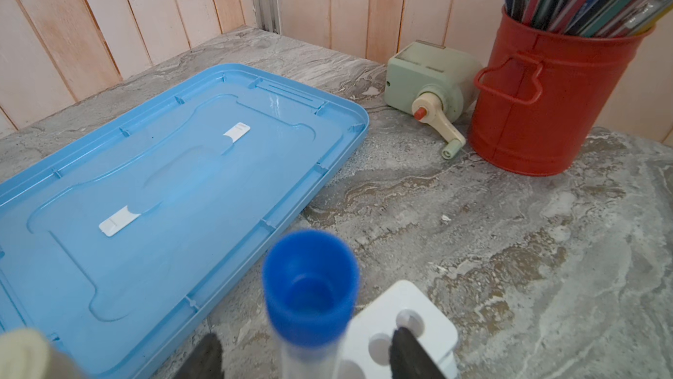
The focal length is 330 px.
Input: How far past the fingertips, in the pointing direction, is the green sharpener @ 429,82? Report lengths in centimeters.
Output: Along where the gripper points, the separation between its tips and the green sharpener @ 429,82 is 26.0 centimeters.
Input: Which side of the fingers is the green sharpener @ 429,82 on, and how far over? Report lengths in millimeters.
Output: Relative to the jaws, the side-to-side position of the green sharpener @ 429,82 is 128 millimeters to the right.
